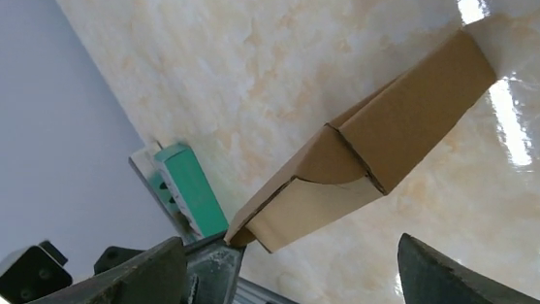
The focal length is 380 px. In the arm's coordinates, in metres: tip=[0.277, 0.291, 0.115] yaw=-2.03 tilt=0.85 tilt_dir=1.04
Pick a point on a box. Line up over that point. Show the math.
Box: at (365, 151)
Going straight down, the gripper lands at: (323, 220)
Error right in the image ≈ 0.012 m
Error up in the image ≈ 0.044 m
Image right, in the arm's axes = (cos(yaw), sin(yaw)) = (cos(-2.03), sin(-2.03)) = (-0.443, -0.896)
Image up, in the arm's axes = (-sin(yaw), cos(yaw)) = (0.896, -0.443)
Move = error right × image right + error up × image up = 0.012 × (-0.443, -0.896) + 0.044 × (0.896, -0.443) = (0.034, -0.030) m
Goal = tip + move = (0.277, 0.291) + (0.034, -0.030) = (0.311, 0.261) m
Length of the move = √(0.034² + (-0.030)²) = 0.045 m
Lined up before the move (within 0.02 m)? 0.045 ≥ 0.02, so no
